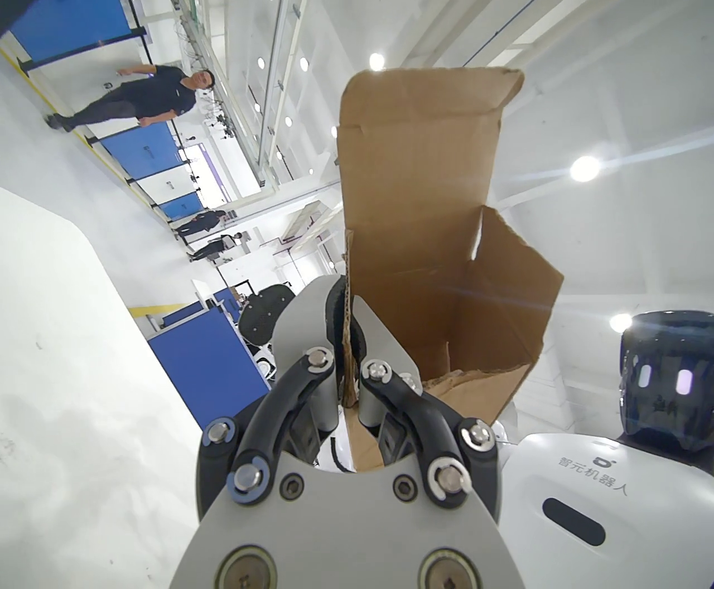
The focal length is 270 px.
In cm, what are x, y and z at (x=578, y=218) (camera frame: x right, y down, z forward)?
(357.5, -126.6, 394.7)

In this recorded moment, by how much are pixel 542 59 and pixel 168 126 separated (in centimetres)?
542.5

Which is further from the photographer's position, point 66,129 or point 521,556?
point 66,129

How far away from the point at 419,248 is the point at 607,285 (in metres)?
5.60

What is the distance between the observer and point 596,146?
351.2 centimetres

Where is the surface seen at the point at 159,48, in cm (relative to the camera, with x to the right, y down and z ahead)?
(-351.3, -470.6, 453.2)

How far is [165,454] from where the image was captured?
406 millimetres

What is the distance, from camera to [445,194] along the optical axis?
13.2cm

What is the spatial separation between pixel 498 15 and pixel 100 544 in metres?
5.94

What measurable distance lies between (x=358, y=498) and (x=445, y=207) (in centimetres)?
13.1

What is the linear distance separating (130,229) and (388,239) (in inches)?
159.14

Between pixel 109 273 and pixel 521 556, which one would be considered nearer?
pixel 521 556

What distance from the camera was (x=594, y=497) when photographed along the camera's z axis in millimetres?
266

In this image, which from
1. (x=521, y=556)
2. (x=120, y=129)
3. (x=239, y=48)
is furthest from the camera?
(x=239, y=48)

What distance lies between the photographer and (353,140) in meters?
0.11

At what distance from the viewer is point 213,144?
19.597 feet

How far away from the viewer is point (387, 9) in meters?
3.69

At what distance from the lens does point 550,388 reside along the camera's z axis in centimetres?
492.2

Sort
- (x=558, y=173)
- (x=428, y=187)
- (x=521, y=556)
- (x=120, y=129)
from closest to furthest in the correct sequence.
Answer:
(x=428, y=187), (x=521, y=556), (x=120, y=129), (x=558, y=173)

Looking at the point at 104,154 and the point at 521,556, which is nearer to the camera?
the point at 521,556

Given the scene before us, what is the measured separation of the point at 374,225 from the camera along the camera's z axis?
0.14 meters

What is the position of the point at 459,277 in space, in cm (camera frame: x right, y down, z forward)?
(7.2, -1.5, 16.9)

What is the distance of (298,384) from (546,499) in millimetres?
404
